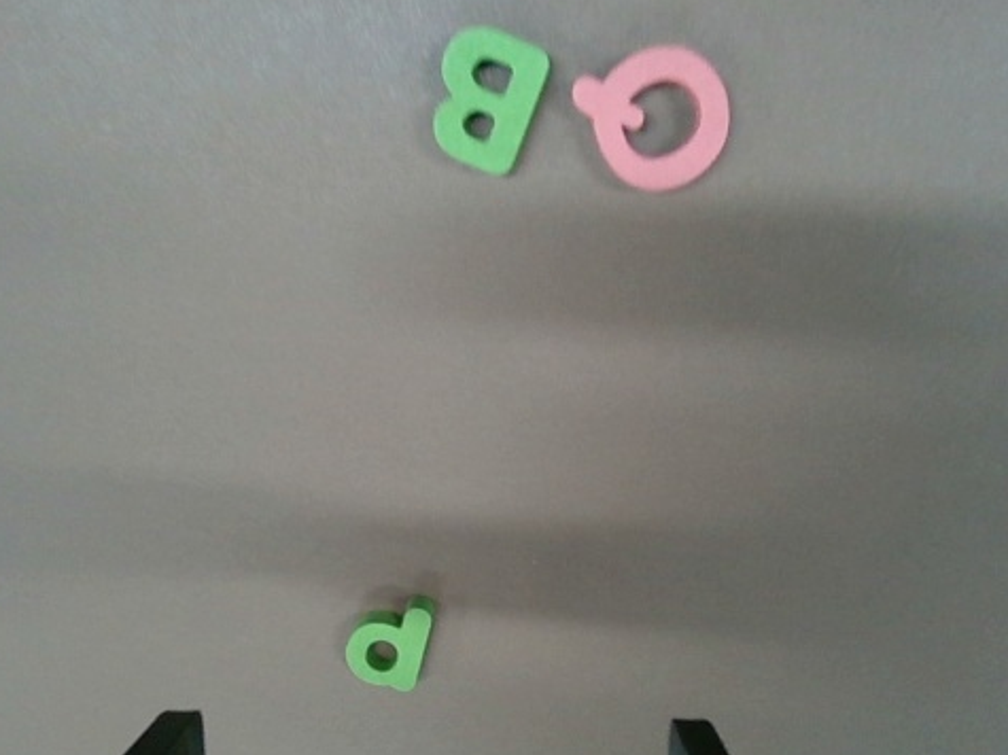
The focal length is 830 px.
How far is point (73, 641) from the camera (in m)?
0.278
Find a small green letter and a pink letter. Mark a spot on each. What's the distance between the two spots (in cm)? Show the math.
Small green letter: at (478, 47), depth ≈ 19.7 cm
Pink letter: at (605, 102), depth ≈ 19.8 cm
Offset across the image ≈ 3.3 cm
Depth offset = 19.8 - 19.7 = 0.1 cm
Straight-line distance = sqrt(offset across the image^2 + depth offset^2) = sqrt(3.3^2 + 0.1^2) = 3.3 cm
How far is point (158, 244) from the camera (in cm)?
22.7
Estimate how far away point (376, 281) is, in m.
0.226
